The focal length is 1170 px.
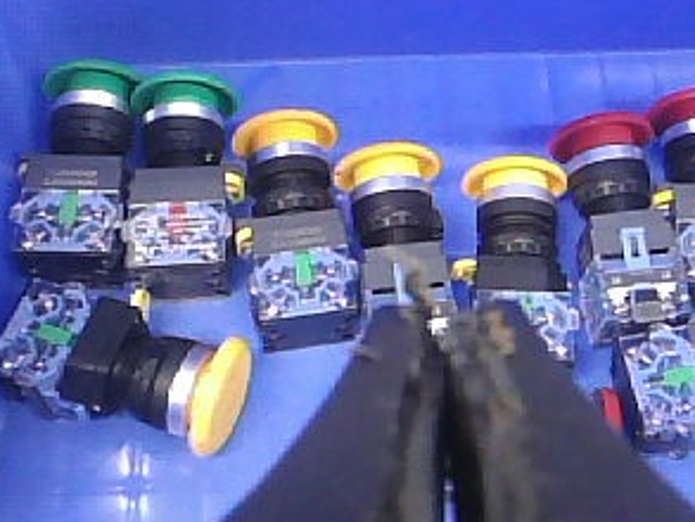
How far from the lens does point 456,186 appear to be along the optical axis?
1.423 feet

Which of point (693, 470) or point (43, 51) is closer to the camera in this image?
point (693, 470)

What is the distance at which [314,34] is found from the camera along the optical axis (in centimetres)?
44.3

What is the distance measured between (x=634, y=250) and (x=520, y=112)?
0.275 feet

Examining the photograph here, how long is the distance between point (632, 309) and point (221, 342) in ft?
0.45

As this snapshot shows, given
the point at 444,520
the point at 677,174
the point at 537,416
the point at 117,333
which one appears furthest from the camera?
the point at 677,174

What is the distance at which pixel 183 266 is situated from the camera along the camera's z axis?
0.39 m

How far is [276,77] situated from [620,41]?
13.7 centimetres

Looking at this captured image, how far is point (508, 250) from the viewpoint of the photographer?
1.299 feet

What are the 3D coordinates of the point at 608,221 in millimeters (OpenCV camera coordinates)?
(88, -13, 392)

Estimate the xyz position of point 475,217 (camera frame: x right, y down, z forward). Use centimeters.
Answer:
(4.7, -1.6, 42.5)

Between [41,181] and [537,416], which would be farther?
[41,181]

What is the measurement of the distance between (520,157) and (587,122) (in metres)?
0.03

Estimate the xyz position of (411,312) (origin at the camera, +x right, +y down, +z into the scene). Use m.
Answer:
(0.006, 0.005, 0.117)

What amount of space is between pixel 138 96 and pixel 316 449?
350 millimetres

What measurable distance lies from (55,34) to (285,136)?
0.09m

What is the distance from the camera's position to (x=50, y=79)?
0.42m

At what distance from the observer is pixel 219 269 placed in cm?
39.8

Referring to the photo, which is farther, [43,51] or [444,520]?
[43,51]

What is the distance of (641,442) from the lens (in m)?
0.38

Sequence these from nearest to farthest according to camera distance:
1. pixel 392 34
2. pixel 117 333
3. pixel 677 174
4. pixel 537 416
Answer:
pixel 537 416 < pixel 117 333 < pixel 677 174 < pixel 392 34

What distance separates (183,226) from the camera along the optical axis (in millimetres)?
398

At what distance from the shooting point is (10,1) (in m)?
0.40
